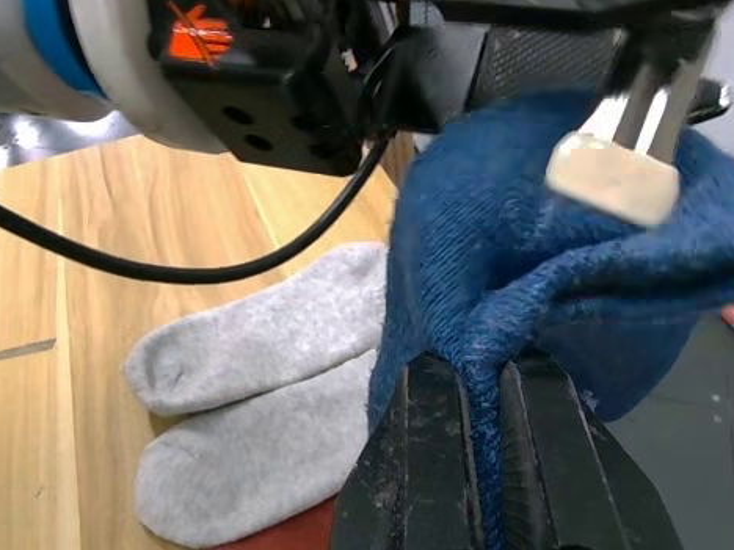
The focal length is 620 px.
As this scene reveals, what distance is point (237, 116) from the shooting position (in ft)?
0.438

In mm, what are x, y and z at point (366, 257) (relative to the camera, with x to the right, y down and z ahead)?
(0, -11, 414)

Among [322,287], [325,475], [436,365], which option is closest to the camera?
[436,365]

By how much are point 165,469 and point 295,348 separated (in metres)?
0.098

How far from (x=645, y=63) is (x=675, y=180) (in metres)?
0.021

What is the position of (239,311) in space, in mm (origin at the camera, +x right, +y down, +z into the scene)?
(-80, 23, 394)

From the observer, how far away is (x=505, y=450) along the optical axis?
75 mm

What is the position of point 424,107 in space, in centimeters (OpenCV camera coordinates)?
(1.5, -4.4, 16.1)

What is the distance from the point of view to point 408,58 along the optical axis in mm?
160

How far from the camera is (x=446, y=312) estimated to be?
0.303ft

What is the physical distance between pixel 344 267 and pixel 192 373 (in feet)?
0.393

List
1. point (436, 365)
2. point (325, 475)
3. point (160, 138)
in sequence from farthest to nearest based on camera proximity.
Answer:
point (325, 475) → point (160, 138) → point (436, 365)

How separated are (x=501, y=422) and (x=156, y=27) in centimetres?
9.8

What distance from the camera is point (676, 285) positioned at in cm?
9.4

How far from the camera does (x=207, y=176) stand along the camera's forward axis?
51.7 centimetres

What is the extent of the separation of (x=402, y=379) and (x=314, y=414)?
0.258 metres

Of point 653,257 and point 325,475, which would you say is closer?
point 653,257

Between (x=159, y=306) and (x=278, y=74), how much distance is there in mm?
325

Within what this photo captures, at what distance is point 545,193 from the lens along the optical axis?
10.4 centimetres

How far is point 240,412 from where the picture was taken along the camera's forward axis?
337mm

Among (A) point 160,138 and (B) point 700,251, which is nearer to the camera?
(B) point 700,251

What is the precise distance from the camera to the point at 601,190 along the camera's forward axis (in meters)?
0.102

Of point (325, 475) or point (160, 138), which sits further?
point (325, 475)
